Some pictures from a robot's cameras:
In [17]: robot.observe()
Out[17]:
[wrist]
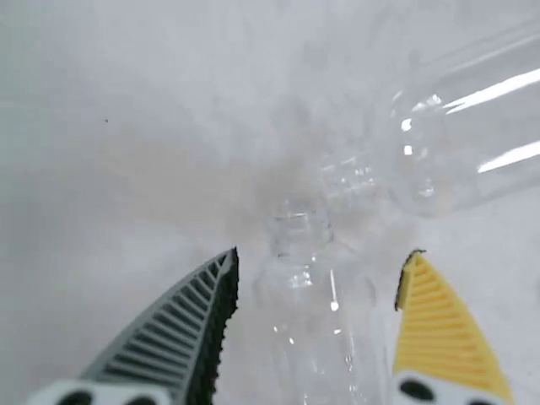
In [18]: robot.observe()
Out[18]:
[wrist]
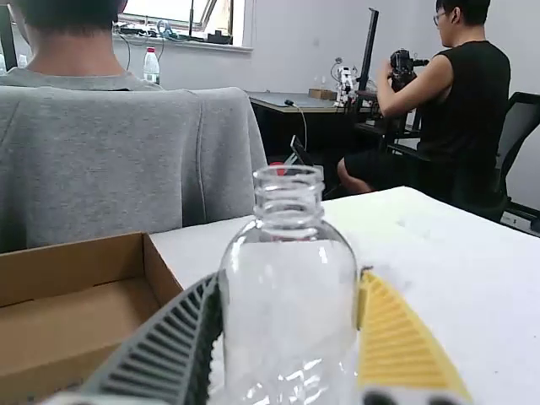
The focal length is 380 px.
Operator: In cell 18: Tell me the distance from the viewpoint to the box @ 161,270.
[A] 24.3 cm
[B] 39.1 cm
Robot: B
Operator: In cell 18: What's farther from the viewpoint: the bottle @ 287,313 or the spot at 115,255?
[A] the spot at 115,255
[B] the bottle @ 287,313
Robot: A
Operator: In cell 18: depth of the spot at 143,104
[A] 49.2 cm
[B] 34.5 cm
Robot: A
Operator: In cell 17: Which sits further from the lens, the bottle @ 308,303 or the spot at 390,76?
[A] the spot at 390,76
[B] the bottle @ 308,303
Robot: B
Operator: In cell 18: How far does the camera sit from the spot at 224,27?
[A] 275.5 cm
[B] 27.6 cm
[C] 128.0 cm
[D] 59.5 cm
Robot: A
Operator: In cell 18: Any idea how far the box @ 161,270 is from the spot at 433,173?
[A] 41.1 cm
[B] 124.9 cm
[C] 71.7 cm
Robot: B
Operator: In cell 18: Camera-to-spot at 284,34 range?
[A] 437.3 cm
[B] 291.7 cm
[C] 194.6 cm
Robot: B
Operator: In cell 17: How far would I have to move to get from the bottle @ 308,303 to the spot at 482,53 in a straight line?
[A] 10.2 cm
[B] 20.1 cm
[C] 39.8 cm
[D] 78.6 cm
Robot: A
